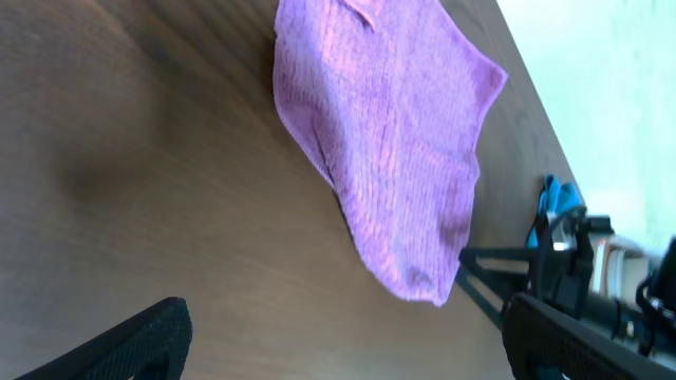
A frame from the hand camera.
(1) Guess how far the point at <50, 359> is from the lens. Give it in cm.
Solution: 14.7 cm
(2) need distance the point at <37, 198> to the point at <155, 179>
Give it in cm.
Solution: 4.6 cm
(3) Determine whether the point at <186, 344> is positioned farther from the camera than the point at <37, 198>.
Solution: no
